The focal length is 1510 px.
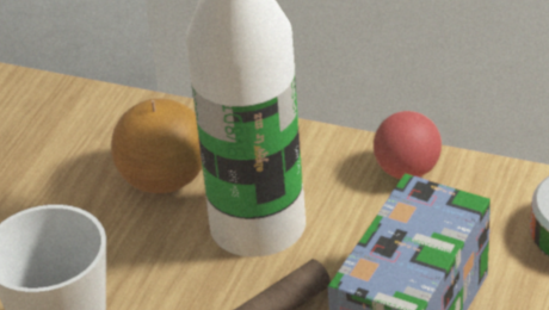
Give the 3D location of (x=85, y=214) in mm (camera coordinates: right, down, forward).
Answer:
(-135, 42, 1079)

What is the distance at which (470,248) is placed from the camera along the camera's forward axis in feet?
3.523

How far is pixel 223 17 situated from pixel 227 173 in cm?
13.4

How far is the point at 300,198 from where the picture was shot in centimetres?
116.2

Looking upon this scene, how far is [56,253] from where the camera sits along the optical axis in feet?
3.635

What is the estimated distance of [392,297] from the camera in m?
1.017

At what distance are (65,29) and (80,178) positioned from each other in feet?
4.168

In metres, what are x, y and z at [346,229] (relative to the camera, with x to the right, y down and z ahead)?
(0.057, 0.059, 1.184)

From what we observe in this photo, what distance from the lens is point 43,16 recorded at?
252.2cm

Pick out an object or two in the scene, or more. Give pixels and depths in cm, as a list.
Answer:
- cup [45,260]: 111.0 cm
- box [409,281]: 102.7 cm

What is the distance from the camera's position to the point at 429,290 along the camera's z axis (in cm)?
102.0

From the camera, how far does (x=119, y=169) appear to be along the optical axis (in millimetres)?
1206

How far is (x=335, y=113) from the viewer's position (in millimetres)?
1725

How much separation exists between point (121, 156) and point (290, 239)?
15.1 centimetres
